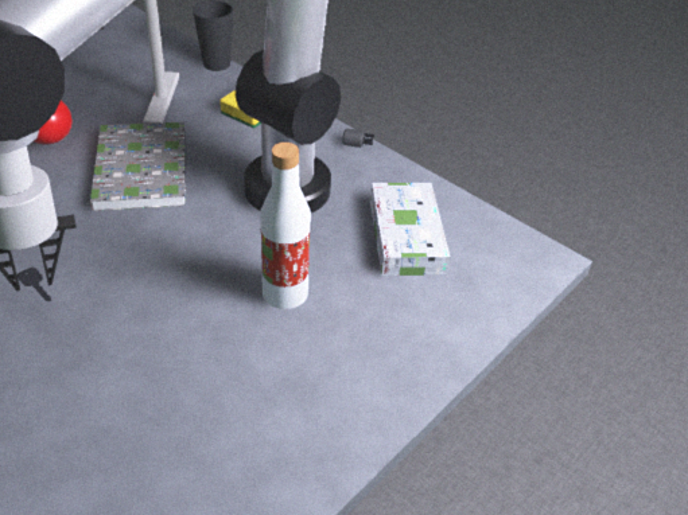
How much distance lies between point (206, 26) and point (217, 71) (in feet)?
0.31

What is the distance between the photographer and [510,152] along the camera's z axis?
238.1 centimetres

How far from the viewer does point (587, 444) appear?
1637mm

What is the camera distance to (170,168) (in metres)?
1.19

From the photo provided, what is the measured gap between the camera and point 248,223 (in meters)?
1.14

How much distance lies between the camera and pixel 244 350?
968 millimetres

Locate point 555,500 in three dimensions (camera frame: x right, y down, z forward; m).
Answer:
(0.411, 0.474, 1.540)

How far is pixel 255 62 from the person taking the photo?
3.465 feet

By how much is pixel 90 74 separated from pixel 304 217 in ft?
2.26

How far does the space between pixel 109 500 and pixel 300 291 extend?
340 mm

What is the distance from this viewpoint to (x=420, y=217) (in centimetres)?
111.2

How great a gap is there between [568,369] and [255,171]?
96.2cm

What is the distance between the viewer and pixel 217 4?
1.41 m

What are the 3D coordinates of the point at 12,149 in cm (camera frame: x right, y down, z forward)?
(-30.8, -10.0, 72.9)

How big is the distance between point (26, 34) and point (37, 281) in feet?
1.03

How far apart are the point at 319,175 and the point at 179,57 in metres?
0.48

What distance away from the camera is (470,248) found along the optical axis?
112.5cm

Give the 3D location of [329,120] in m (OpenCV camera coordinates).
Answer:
(-0.021, -0.191, 1.089)
